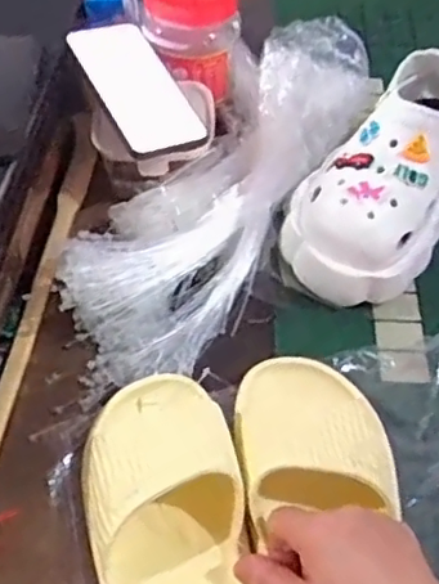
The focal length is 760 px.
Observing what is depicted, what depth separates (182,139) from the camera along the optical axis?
2.186 ft

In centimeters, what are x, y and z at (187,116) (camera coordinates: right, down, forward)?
(-2.9, -15.8, 68.4)

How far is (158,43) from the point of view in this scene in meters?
0.723

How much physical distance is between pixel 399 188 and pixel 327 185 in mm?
63

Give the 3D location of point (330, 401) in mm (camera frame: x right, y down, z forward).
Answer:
(79, 79, 540)

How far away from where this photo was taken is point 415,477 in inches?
20.90

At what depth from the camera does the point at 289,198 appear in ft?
2.172

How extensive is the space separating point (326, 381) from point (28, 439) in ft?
0.735

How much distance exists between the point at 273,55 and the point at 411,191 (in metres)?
0.265

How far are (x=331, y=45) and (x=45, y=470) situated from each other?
570 mm

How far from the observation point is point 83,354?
23.82 inches

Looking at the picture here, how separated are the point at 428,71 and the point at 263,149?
0.606 ft

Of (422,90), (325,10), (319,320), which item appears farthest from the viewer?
(325,10)

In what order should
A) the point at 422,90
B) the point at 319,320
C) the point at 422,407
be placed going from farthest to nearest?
the point at 422,90, the point at 319,320, the point at 422,407

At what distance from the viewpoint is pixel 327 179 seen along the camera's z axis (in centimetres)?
64.4

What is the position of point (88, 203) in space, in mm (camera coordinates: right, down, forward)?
(-126, -84, 728)

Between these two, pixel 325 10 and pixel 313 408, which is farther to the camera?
pixel 325 10

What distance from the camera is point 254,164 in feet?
2.271

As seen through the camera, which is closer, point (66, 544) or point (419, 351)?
point (66, 544)

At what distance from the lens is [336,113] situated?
741mm

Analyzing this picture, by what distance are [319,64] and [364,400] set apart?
1.346ft

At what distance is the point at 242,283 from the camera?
2.037 ft

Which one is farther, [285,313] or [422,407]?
[285,313]
